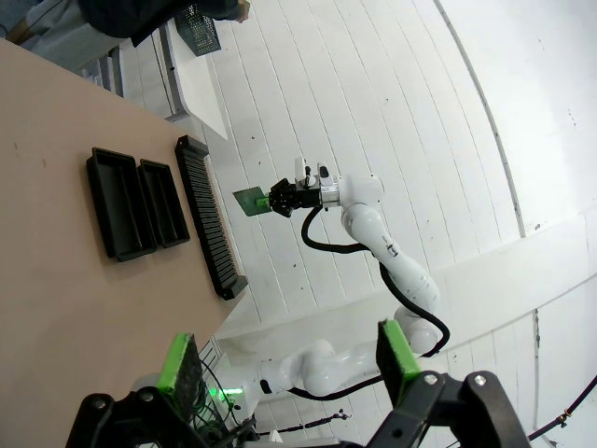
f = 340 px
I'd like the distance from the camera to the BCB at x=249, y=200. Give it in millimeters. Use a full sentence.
The estimated depth of the BCB at x=249, y=200 from the camera is 944 millimetres.
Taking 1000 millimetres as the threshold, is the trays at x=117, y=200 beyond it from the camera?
no
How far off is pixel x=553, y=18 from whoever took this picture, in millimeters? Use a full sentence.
From where the picture was taken, pixel x=553, y=18 is about 1851 millimetres away.
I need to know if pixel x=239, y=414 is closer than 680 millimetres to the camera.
no
